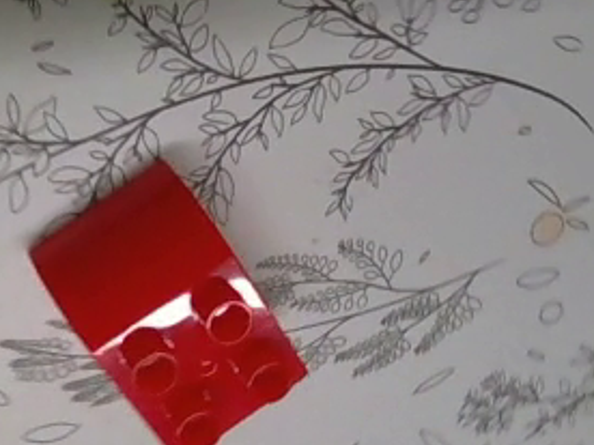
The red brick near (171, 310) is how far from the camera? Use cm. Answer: 14.8 cm
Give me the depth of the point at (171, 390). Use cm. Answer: 15.2 cm
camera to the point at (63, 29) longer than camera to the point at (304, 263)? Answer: no
